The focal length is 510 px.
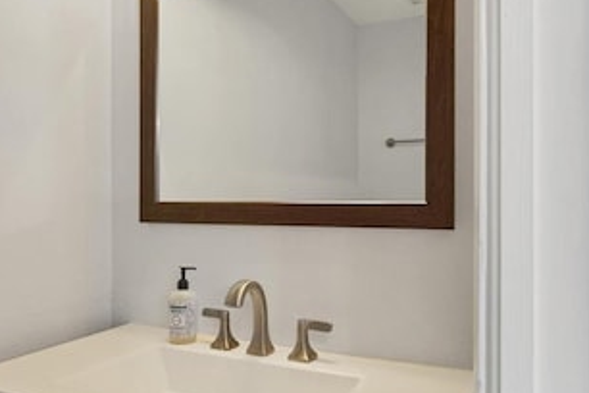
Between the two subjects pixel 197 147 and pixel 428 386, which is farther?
pixel 197 147

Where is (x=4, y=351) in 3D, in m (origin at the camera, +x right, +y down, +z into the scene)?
(-0.68, 0.36, 1.16)

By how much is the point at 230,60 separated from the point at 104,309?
78 cm

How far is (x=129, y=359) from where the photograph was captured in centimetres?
118

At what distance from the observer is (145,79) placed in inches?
55.9

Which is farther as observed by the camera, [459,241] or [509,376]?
[459,241]

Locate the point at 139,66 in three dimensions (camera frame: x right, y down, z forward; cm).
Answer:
(-44, -36, 144)

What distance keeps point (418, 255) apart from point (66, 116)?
0.96 metres

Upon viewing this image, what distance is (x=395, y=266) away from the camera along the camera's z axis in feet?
3.64

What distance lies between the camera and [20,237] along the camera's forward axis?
121cm

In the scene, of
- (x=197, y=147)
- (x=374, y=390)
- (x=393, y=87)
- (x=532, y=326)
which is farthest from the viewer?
(x=197, y=147)

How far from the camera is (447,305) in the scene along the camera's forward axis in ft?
3.47

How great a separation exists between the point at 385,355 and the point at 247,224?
45cm

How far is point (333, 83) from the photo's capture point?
1.22 metres

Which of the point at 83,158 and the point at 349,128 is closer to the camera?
the point at 349,128

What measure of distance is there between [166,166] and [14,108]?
39 centimetres

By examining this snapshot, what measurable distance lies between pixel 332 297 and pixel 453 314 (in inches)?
10.7

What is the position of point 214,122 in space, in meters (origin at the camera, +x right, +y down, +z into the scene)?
(-0.22, -0.20, 1.36)

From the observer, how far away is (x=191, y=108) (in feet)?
4.56

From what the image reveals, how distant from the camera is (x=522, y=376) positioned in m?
0.47

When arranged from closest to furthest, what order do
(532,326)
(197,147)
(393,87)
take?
(532,326)
(393,87)
(197,147)

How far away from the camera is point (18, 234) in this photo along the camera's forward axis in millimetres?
1201

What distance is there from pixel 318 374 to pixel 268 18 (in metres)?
0.87
